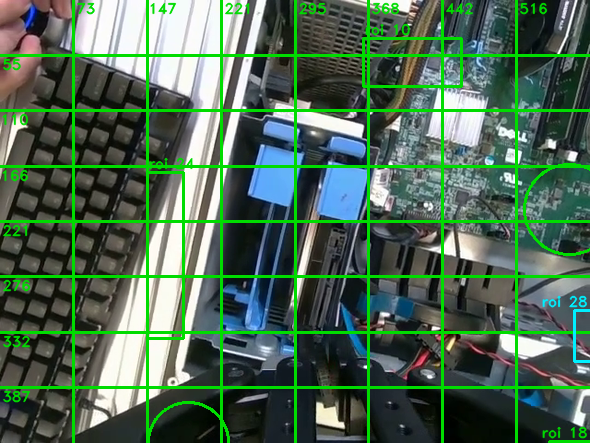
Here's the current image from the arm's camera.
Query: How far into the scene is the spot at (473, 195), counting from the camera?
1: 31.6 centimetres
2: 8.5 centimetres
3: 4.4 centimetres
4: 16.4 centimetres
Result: 1
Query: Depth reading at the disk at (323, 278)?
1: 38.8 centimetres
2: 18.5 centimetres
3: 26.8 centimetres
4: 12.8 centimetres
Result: 2
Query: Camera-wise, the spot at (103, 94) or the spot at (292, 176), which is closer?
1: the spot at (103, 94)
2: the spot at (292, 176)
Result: 2
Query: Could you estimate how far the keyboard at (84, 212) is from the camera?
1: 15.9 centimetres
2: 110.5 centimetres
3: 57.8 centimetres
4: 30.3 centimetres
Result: 4
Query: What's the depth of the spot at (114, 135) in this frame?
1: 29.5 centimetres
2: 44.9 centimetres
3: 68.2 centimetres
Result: 1
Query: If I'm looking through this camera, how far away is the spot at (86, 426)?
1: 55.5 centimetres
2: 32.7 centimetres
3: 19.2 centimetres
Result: 2
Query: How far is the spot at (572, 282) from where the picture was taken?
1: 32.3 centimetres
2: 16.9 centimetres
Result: 1
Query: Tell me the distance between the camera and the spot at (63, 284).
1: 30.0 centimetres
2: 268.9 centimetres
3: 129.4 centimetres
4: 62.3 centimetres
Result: 1
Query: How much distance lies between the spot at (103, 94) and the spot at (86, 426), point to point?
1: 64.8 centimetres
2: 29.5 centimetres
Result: 2
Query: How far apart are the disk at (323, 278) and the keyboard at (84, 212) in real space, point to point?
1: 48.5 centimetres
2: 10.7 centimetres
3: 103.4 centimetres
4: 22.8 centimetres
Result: 4
